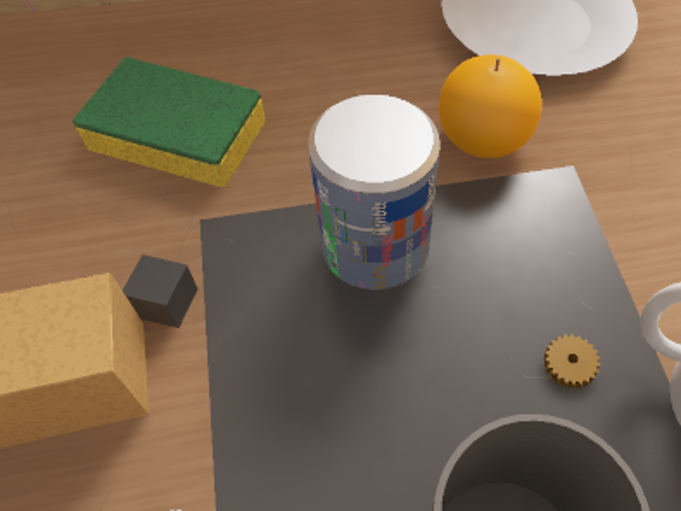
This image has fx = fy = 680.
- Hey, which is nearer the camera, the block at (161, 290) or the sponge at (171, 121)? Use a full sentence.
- Looking at the block at (161, 290) and the sponge at (171, 121), the camera sits closer to the block.
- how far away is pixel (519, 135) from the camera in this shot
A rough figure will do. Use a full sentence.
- From the viewpoint of this photo, pixel (519, 135) is 47 cm away.
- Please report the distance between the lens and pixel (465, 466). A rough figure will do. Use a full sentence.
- From where the picture was taken, pixel (465, 466) is about 32 cm away.
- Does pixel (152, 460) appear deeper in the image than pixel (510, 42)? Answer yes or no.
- No.
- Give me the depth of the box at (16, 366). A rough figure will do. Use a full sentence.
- The box at (16, 366) has a depth from the camera of 36 cm.
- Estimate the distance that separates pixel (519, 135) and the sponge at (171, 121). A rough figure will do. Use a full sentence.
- The estimated distance from the sponge at (171, 121) to pixel (519, 135) is 25 cm.
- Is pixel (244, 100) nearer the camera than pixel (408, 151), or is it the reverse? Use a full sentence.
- From the camera's viewpoint, the closer of pixel (244, 100) and pixel (408, 151) is pixel (408, 151).
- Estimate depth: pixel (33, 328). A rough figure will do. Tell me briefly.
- The picture puts pixel (33, 328) at a depth of 38 cm.
